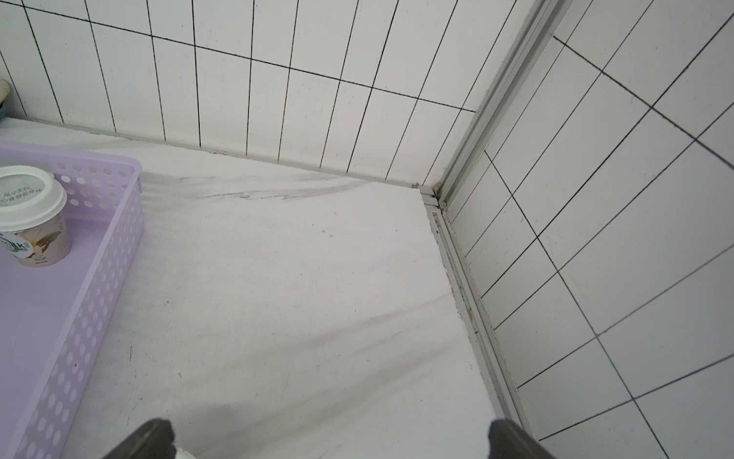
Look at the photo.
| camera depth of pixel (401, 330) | 40.2 centimeters |
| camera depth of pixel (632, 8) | 38.5 centimeters |
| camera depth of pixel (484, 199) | 57.6 centimeters |
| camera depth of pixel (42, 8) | 40.4 centimeters |
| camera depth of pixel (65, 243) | 31.6 centimeters |
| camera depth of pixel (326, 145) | 57.9 centimeters |
